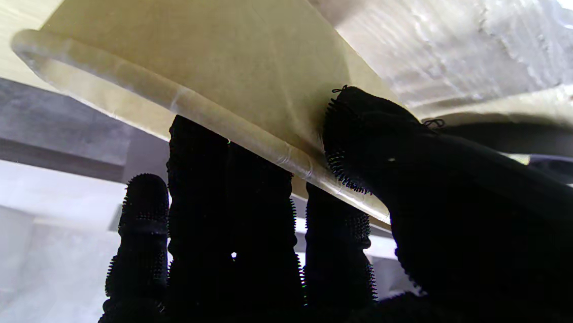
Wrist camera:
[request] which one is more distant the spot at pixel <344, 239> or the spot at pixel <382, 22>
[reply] spot at pixel <382, 22>
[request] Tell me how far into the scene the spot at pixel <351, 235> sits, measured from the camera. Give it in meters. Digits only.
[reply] 0.115
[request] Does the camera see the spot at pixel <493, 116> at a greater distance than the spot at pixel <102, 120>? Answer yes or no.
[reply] no
